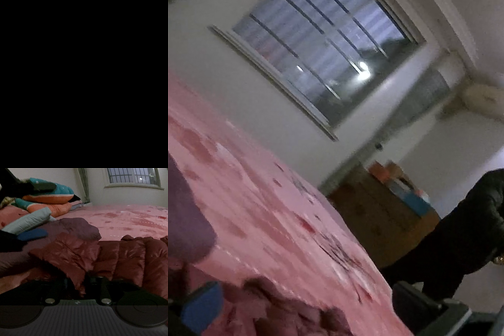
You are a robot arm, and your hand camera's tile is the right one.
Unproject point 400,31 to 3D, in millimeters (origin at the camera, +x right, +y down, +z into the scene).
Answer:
(658, -1374, 2572)

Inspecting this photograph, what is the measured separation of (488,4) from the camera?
1.733 meters

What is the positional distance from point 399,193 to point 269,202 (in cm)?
153.3

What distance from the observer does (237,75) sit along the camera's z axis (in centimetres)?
210.4

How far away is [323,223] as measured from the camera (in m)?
1.016

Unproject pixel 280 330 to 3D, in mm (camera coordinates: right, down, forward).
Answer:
(-51, 151, 232)

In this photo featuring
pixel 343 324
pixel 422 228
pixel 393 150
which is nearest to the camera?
pixel 343 324

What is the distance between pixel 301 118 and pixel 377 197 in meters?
0.905

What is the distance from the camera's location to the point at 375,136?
2615mm

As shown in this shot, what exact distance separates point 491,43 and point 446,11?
0.471 metres

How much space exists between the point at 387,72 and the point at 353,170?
3.208ft

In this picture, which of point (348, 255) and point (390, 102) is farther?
point (390, 102)

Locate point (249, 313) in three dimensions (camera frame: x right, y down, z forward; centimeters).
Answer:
(-7.9, 13.3, 22.9)

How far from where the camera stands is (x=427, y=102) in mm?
2560

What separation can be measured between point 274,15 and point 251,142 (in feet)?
5.030

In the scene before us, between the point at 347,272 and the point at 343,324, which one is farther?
the point at 347,272

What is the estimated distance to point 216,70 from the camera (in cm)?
202.5

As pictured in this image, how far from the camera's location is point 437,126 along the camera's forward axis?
268.2 centimetres

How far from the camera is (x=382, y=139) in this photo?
2.574m

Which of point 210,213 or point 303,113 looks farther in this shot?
point 303,113

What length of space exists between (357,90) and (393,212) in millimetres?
1236

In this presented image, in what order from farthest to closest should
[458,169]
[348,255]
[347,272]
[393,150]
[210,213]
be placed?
[393,150] > [458,169] > [348,255] > [347,272] > [210,213]

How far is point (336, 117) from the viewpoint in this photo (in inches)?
100.96
